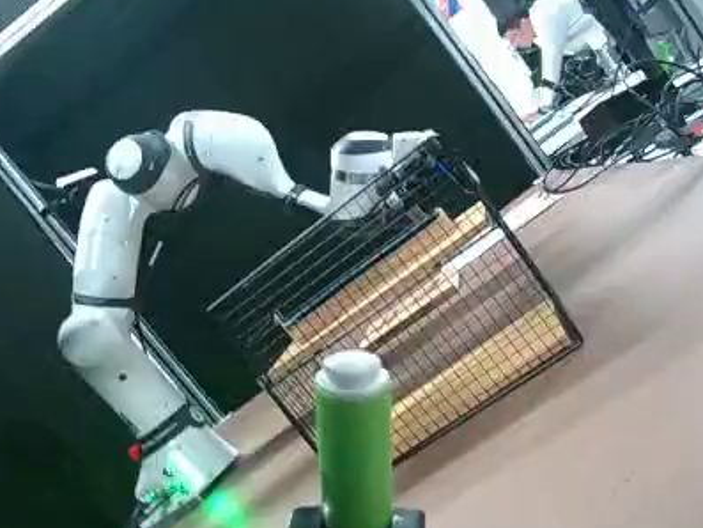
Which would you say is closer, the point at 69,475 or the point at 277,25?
the point at 69,475

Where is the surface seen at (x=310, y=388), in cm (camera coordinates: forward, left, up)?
(74.9, 4.3, -13.7)

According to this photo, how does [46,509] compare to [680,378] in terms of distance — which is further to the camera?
[46,509]

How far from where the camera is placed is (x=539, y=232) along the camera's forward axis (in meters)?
1.277

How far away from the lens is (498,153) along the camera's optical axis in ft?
5.778

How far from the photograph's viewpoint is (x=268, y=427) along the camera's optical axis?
1372 millimetres

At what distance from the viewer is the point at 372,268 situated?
29.14 inches

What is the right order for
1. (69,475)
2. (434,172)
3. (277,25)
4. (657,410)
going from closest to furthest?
(657,410)
(434,172)
(69,475)
(277,25)

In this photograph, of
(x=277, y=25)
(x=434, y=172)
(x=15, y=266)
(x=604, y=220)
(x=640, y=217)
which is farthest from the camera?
(x=277, y=25)

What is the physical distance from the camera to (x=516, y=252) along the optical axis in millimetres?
724

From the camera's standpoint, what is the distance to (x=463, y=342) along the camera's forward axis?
0.773 metres

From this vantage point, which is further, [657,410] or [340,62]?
[340,62]

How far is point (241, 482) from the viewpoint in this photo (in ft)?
3.676

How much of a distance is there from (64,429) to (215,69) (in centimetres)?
92.3

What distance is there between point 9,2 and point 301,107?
723 mm

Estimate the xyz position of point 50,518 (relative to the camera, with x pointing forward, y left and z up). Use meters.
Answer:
(1.110, 0.482, -0.410)

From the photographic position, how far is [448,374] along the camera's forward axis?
721 mm

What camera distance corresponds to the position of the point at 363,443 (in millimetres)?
128

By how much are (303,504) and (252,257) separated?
1.085 metres

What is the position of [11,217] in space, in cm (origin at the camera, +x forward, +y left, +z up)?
(161.9, 77.1, 10.4)

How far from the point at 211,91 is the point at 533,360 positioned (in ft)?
4.243

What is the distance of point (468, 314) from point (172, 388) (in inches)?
27.20

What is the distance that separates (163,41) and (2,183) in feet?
1.669
